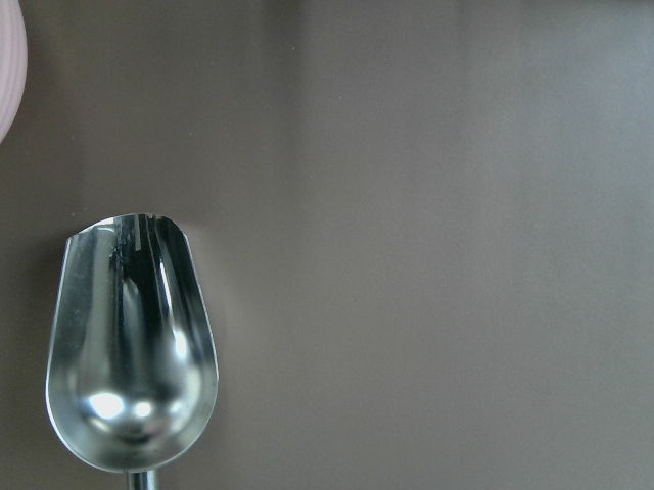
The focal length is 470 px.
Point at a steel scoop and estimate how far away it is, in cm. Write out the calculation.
Position in the image: (132, 346)
Edge pixels: (50, 344), (216, 358)
Span in the image = sqrt((216 - 50)**2 + (358 - 344)**2) = 167 px
Actual span ~ 9.6 cm
Distance from the camera = focal length * actual span / span in the image = 470 * 9.6 / 167 = 27.0 cm
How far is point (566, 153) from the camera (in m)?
0.31
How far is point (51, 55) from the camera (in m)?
0.28
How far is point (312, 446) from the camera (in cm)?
32.2
